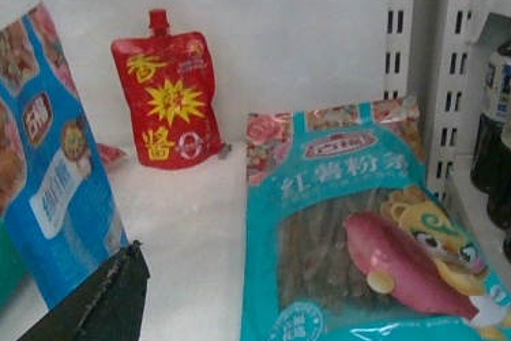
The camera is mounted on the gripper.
fingertips to the teal snack bag at (x=7, y=94): 307 millimetres
in-plane offset from the gripper axis to the teal noodle packet at (x=376, y=303): 34 millimetres to the right; 221 millimetres down
axial distance tip to the teal noodle packet at (x=376, y=303): 197 millimetres
